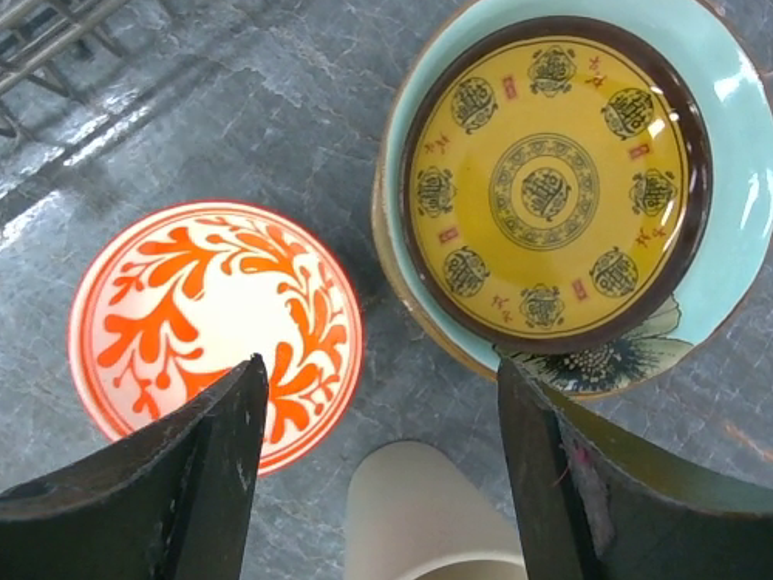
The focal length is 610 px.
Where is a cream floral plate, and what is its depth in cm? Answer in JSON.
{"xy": [594, 368], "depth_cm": 29.9}
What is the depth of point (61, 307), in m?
0.284
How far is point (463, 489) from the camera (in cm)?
25.5
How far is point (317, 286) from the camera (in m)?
0.268
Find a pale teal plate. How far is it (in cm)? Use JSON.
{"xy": [733, 87], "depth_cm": 28.2}
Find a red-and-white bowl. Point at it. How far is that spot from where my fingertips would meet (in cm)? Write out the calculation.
Where the fingertips would meet: at (382, 375), depth ≈ 14.9 cm
Red-and-white bowl: at (217, 327), depth ≈ 28.3 cm
Ahead = object depth − fingertip depth = 28.3 − 14.9 = 13.4 cm
Right of the fingertips ≈ -7.9 cm
Down from the fingertips ≈ -0.4 cm
Total distance = √(ahead² + right² + down²) = √(13.4² + (-7.9)² + (-0.4)²) = 15.6 cm
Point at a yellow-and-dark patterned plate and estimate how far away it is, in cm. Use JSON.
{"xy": [555, 181], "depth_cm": 28.6}
